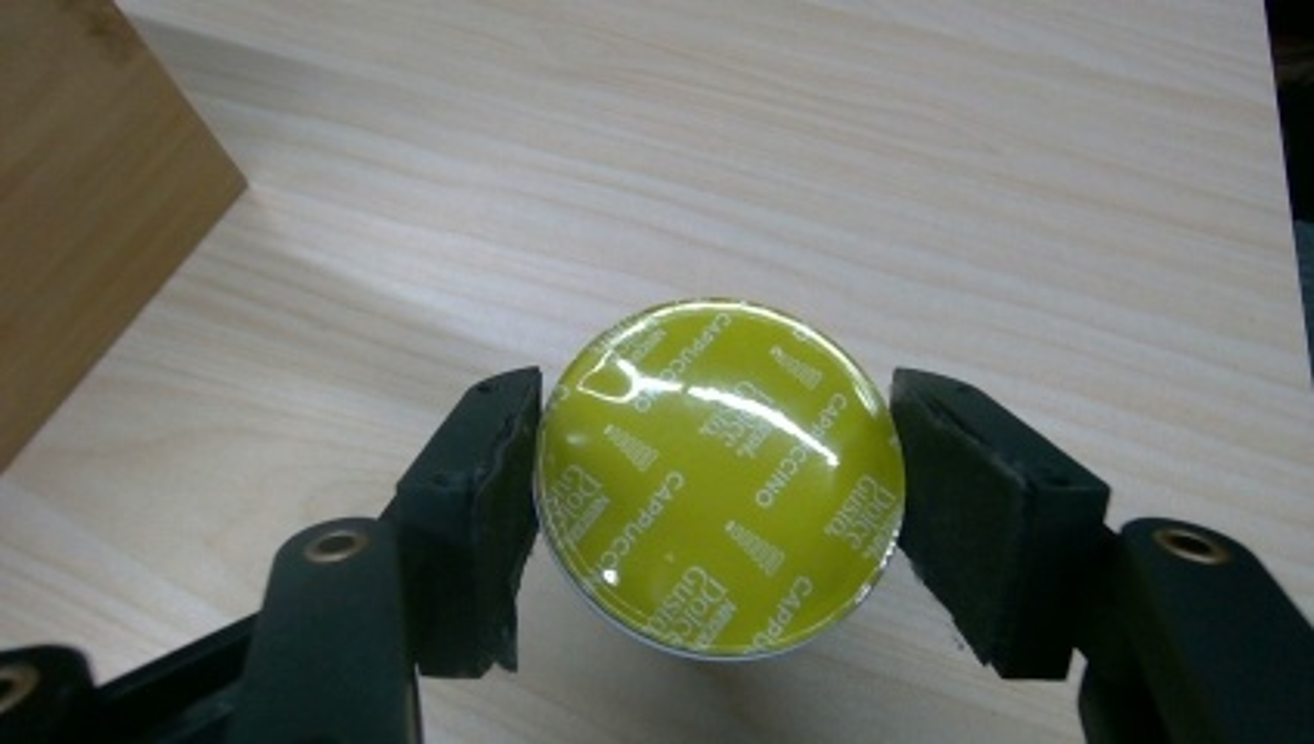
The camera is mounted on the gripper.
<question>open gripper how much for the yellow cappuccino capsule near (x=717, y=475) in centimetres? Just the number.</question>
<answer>4.6</answer>
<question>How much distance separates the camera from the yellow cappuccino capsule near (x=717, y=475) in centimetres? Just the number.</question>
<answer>8.3</answer>
